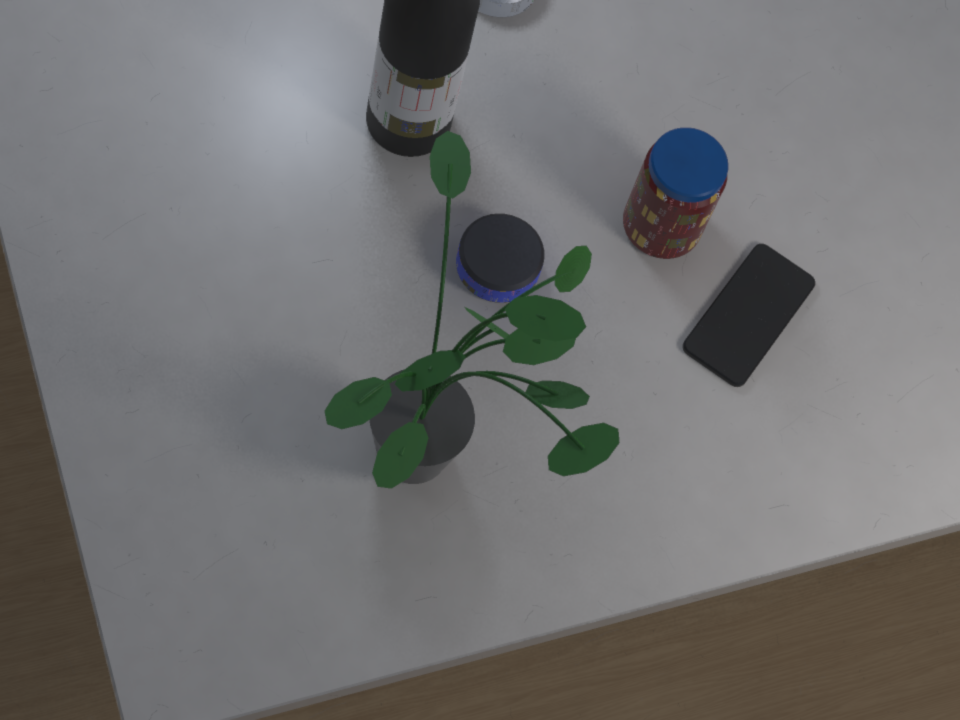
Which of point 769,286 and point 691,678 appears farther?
point 691,678

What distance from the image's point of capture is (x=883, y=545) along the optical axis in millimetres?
2163

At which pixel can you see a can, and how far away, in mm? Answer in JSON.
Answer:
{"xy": [499, 257], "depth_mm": 2188}

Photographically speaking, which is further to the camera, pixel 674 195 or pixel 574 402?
pixel 674 195

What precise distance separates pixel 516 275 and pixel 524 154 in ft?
0.520

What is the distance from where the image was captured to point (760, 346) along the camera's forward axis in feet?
7.269

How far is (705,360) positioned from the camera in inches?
86.69

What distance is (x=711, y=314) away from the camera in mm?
2223

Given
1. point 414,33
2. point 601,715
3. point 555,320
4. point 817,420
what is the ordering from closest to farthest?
point 555,320 < point 414,33 < point 817,420 < point 601,715

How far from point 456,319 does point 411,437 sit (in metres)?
0.294

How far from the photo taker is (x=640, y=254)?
2248mm

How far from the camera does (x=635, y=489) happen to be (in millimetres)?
2147

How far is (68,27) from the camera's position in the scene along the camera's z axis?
2.268 m

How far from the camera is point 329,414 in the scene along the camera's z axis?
6.007 ft

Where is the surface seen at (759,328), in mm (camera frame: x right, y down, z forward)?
(278, -31, 2223)

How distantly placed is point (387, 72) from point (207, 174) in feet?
0.727

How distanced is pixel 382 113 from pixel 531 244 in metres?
0.196

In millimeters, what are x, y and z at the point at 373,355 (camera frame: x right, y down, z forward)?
(-103, -4, 2168)
